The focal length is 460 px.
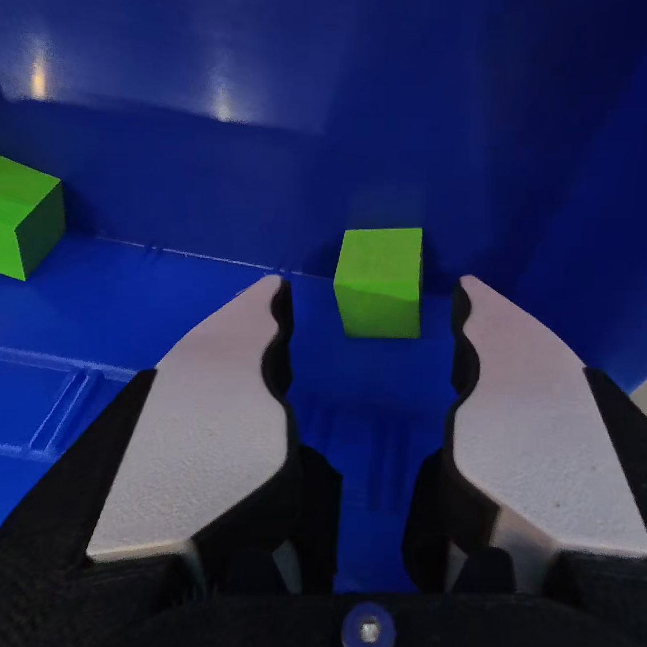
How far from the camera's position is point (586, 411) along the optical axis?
0.252ft

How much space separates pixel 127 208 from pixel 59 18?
0.186ft

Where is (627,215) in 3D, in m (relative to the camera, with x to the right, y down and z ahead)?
(0.069, -0.024, 0.096)

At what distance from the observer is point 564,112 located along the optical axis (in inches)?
4.16

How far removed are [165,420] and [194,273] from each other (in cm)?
9.3

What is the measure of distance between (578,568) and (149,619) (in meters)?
0.052

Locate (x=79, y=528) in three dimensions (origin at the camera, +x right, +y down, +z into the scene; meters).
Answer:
(-0.033, 0.028, 0.068)

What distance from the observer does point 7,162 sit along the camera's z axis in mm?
153

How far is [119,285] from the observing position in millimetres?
164

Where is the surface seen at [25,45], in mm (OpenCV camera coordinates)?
(-74, -71, 125)

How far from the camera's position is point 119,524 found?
0.224ft

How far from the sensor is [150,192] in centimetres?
15.4

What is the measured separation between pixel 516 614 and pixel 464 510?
0.021 metres

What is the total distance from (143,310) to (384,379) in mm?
82

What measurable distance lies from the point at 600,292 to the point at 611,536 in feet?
0.212

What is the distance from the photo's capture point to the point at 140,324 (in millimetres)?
155

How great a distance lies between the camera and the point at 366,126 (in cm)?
12.1

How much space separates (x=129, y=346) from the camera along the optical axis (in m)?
0.151
